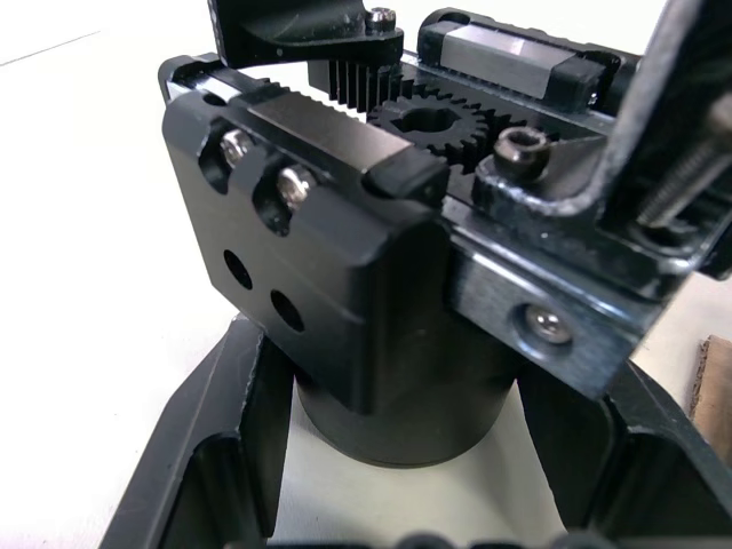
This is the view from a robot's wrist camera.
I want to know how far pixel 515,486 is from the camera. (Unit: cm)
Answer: Pixel 515,486 sits about 8.7 cm away.
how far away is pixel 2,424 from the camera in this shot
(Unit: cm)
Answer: Around 9.3 cm.
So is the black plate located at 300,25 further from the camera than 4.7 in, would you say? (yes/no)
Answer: no
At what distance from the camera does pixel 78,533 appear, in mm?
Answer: Depth: 81 mm.
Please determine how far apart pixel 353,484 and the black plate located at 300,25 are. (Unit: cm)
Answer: My estimate is 8.2 cm.
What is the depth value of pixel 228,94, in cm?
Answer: 6.2 cm.
